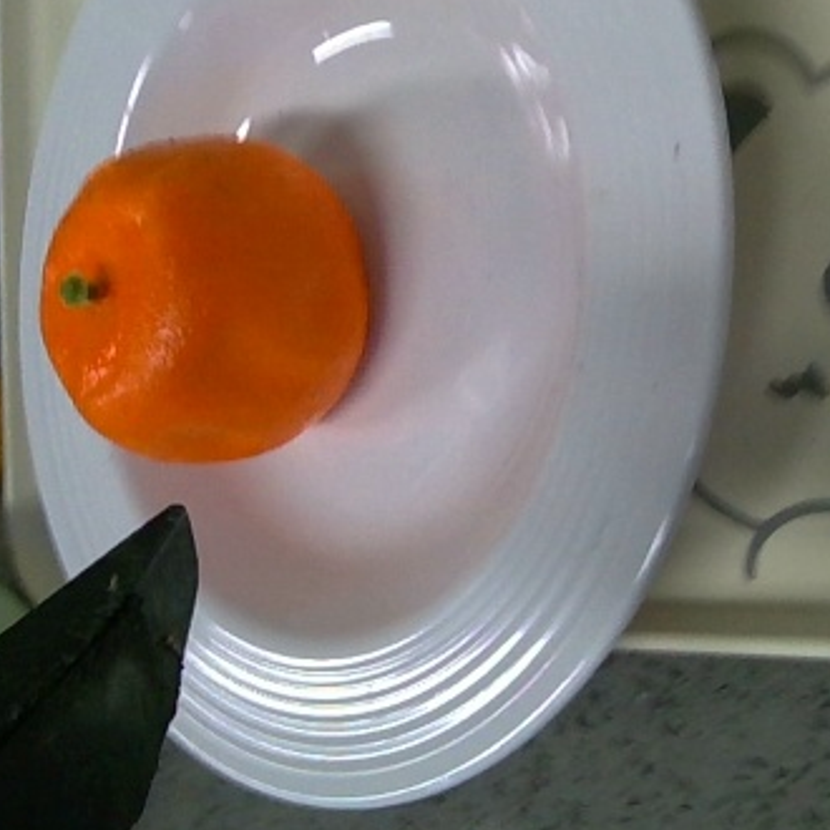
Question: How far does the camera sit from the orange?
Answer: Around 19.8 centimetres.

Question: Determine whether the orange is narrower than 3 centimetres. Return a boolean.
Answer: False

